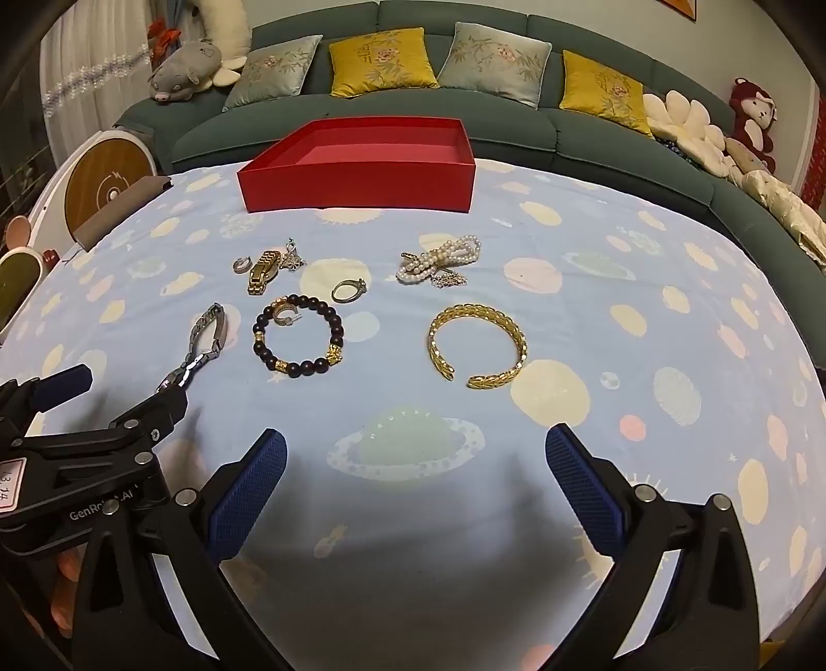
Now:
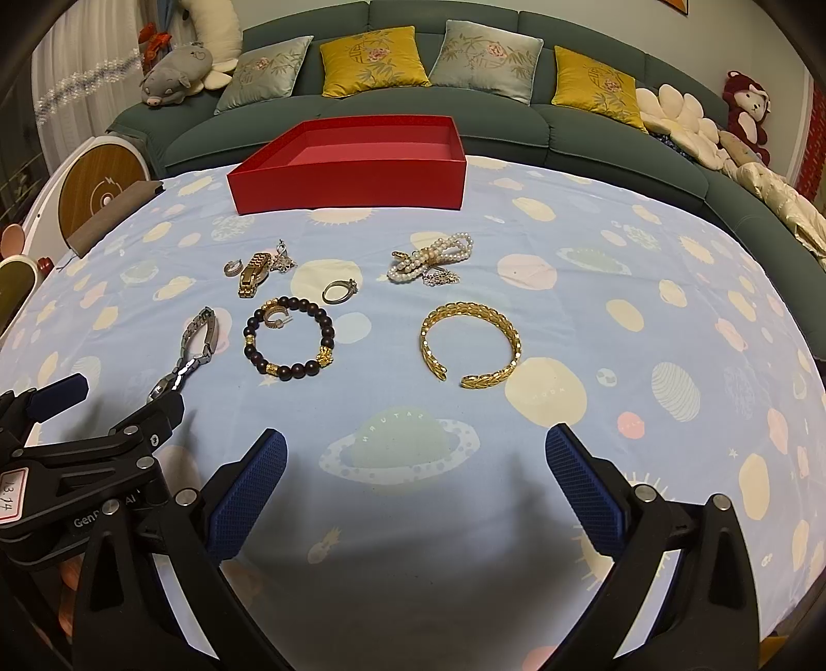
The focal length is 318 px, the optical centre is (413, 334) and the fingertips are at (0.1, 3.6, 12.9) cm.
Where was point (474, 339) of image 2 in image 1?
[481, 340]
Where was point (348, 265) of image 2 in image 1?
[357, 265]
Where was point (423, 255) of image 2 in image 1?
[432, 257]
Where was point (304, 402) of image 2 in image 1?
[312, 399]
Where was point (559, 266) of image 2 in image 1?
[564, 270]
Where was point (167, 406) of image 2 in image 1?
[170, 401]
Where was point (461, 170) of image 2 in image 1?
[469, 173]
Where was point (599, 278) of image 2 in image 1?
[603, 283]
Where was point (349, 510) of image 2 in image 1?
[356, 508]
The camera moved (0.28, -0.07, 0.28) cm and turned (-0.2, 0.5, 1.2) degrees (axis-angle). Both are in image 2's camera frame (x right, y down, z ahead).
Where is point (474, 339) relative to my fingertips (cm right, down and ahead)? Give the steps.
Match in image 1: (481, 340)
Lens distortion: small
Corrected for the turn = (481, 340) rotated by (0.2, -0.5, -1.2) degrees = (478, 337)
Parallax in x = 478 - 474 = 4 px, too small to triangulate
Depth by eye ~ 18.4 cm
Right of the camera = (x - centre x) * depth / focal length = (474 - 413) * 18.4 / 318 = 3.5 cm
Down from the camera = (y - centre y) * depth / focal length = (339 - 334) * 18.4 / 318 = 0.3 cm
Offset = (right, down, depth) - fingertips = (3.5, 0.3, 18.4) - (0.1, 3.6, 12.9) = (3.4, -3.3, 5.5) cm
If I closed now, would that point be between the fingertips? no
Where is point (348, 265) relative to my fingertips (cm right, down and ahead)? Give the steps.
Match in image 1: (357, 265)
Lens distortion: small
Corrected for the turn = (357, 265) rotated by (0.2, -0.5, -1.2) degrees = (353, 265)
Parallax in x = 353 - 348 = 5 px, too small to triangulate
Depth by eye ~ 22.7 cm
Right of the camera ~ -4.8 cm
Down from the camera ~ -5.1 cm
Offset = (right, down, depth) - fingertips = (-4.8, -5.1, 22.7) - (0.1, 3.6, 12.9) = (-4.9, -8.7, 9.8) cm
If I closed now, would that point be between the fingertips? no
